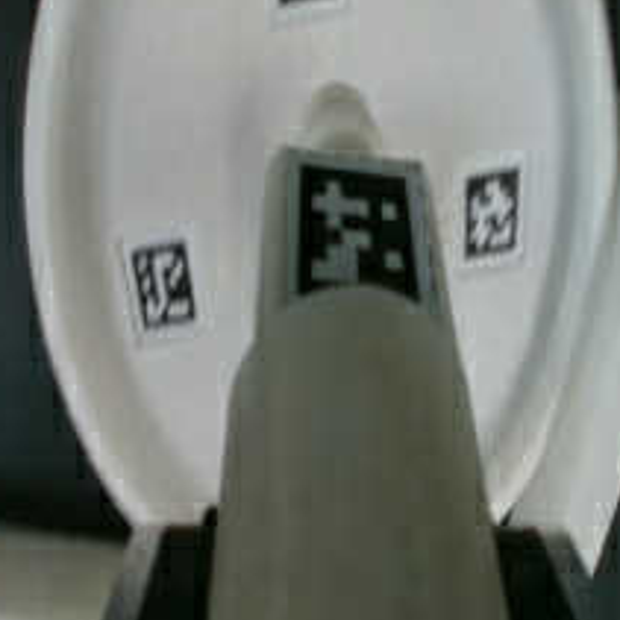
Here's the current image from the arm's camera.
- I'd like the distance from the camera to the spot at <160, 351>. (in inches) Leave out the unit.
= 7.1
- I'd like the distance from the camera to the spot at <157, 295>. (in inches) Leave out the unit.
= 6.8
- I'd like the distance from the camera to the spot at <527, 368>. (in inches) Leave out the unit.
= 7.6
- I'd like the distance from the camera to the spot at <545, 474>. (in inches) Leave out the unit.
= 7.8
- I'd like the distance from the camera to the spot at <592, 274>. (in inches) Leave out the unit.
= 6.8
